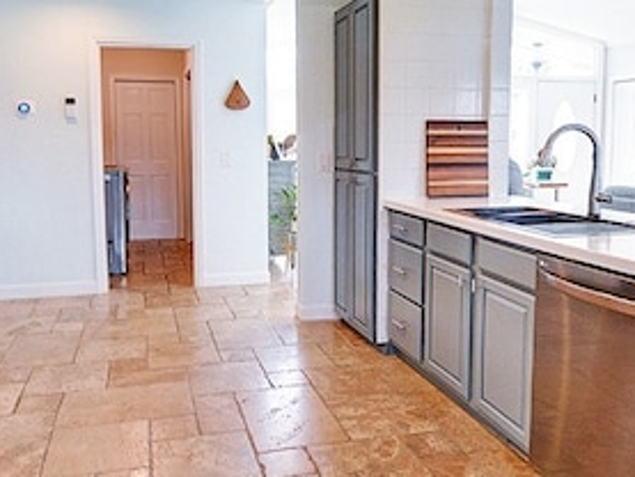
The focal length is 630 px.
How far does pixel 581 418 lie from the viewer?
6.85 feet

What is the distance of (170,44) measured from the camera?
198 inches

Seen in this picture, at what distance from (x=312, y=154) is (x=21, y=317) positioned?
2343 millimetres

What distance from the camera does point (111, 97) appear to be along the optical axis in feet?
23.6

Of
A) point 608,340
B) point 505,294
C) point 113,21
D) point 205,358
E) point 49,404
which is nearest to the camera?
point 608,340

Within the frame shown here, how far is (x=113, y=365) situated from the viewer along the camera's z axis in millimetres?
3496

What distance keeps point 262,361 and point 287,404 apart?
0.60 meters

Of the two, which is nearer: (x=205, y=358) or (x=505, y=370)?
(x=505, y=370)

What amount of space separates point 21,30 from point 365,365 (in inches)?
142

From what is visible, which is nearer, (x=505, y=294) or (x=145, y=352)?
(x=505, y=294)

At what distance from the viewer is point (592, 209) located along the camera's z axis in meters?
2.69

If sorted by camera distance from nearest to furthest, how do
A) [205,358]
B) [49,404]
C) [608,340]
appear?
1. [608,340]
2. [49,404]
3. [205,358]

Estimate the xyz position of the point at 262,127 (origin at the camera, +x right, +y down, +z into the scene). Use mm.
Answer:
(-481, -977, 5346)

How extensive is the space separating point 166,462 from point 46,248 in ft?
9.99

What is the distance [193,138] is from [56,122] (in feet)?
3.59

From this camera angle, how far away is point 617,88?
8694mm

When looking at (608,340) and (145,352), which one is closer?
(608,340)

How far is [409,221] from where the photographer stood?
3.34m

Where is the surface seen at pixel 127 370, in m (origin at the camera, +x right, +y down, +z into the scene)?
(-1.04, 0.70, 3.43)

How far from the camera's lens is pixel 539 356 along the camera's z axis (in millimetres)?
2292

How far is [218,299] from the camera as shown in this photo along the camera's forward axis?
492 centimetres

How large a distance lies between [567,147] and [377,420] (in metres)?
8.00

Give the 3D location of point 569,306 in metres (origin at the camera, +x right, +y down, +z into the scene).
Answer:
(0.83, 0.21, 2.11)
